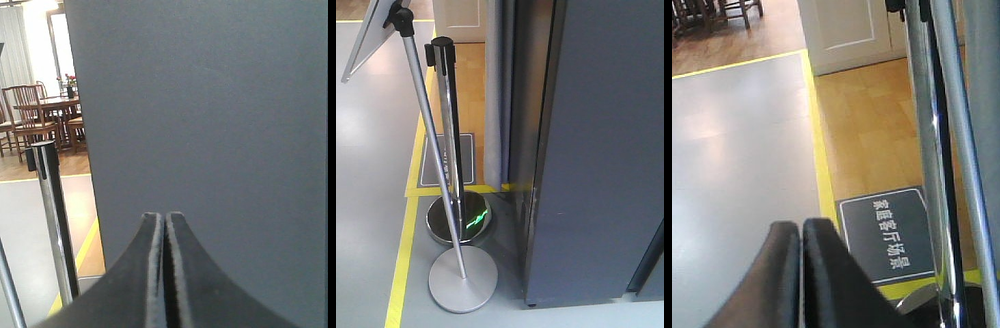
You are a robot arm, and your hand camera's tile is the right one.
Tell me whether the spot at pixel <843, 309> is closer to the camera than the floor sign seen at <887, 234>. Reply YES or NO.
YES.

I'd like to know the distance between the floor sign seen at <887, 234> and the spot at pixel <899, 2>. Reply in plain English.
0.87 m or so.

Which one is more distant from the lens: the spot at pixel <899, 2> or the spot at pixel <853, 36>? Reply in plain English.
The spot at pixel <853, 36> is farther.

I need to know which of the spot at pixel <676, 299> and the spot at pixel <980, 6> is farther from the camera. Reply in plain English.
The spot at pixel <676, 299> is farther.

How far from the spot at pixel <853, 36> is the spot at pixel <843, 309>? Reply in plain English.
Somewhere around 2.81 m.

